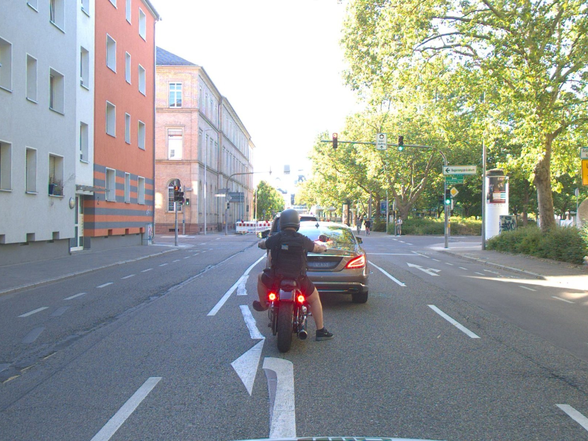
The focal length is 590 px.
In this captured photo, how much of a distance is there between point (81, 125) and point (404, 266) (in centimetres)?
1329

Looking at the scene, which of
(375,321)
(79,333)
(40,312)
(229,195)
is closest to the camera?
(79,333)

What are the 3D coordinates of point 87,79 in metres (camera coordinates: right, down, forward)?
(-8.19, -5.31, 23.76)

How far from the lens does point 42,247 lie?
64.9 feet

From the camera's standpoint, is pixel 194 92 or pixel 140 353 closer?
pixel 140 353

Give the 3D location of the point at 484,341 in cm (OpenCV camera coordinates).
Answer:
(246, 149, 759)

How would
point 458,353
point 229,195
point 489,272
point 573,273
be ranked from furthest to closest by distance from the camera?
point 229,195 > point 489,272 > point 573,273 > point 458,353

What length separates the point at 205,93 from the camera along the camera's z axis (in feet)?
179

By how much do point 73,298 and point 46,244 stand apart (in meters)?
9.04

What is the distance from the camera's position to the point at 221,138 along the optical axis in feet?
207

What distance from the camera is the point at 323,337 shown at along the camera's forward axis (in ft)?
24.2

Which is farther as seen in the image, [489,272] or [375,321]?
[489,272]

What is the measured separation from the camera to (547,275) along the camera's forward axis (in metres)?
16.7

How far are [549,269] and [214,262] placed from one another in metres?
11.2

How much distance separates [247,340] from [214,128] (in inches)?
2101

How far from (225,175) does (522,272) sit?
49.3 m

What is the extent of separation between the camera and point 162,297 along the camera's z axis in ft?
38.9

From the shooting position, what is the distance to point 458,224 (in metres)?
54.4

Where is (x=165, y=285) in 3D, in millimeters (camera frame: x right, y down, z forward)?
(-3043, 1466, 14147)

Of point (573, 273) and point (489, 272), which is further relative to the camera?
point (489, 272)

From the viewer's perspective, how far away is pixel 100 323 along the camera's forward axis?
9.23 meters

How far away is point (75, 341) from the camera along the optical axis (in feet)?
25.8

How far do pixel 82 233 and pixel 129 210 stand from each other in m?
5.04
